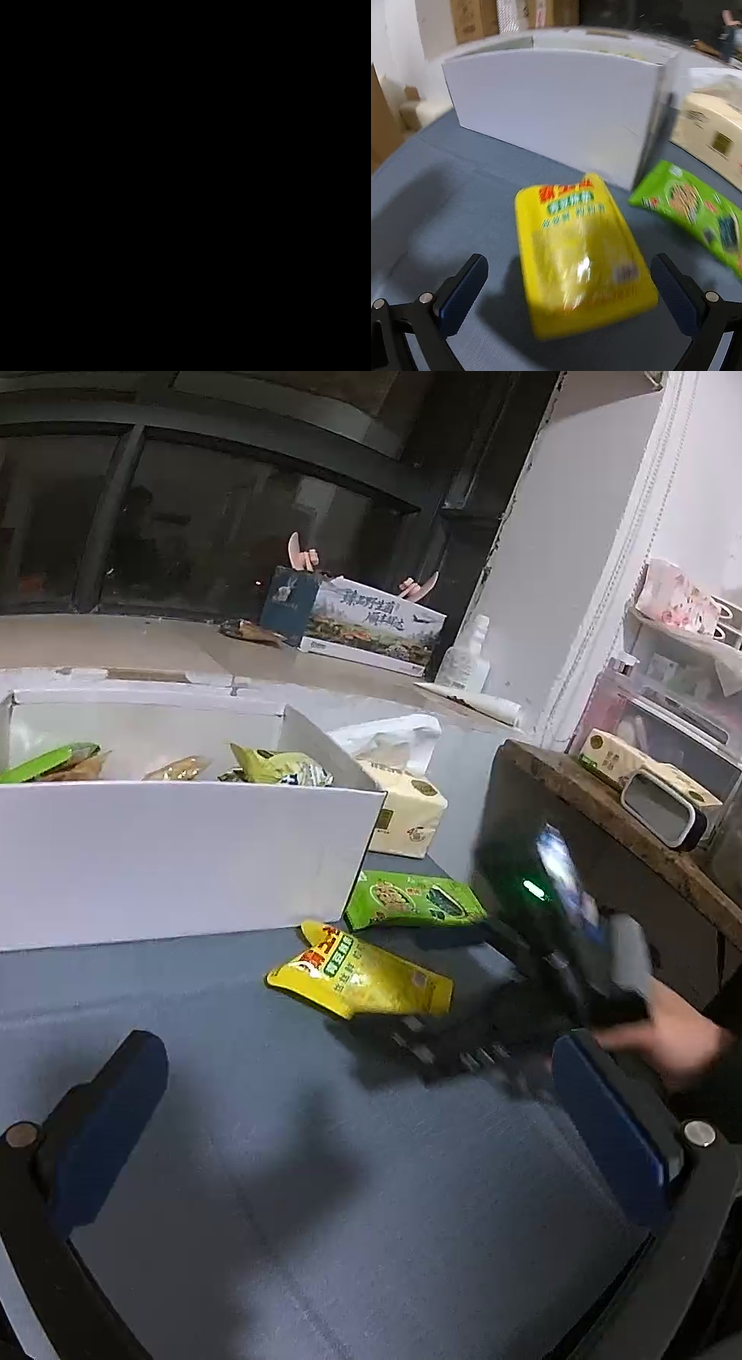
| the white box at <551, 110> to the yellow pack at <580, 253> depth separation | 4.2 cm |
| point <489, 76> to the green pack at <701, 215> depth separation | 4.1 cm |
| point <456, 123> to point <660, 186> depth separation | 14.8 cm |
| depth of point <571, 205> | 14.6 cm |
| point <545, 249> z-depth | 13.0 cm |
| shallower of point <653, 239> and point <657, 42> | point <653, 239> |
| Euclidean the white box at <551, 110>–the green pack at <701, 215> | 16.2 cm |
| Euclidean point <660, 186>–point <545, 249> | 11.5 cm |
